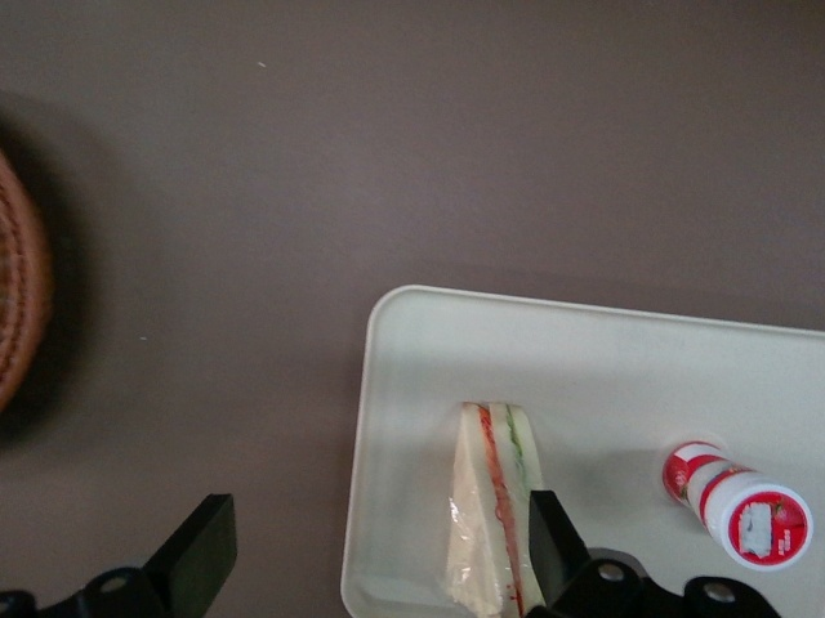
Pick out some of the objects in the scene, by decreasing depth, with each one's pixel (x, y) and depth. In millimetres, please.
white tray: [603, 392], 372 mm
brown woven basket: [25, 271], 318 mm
wrapped sandwich: [489, 571], 305 mm
red and white bottle: [762, 523], 292 mm

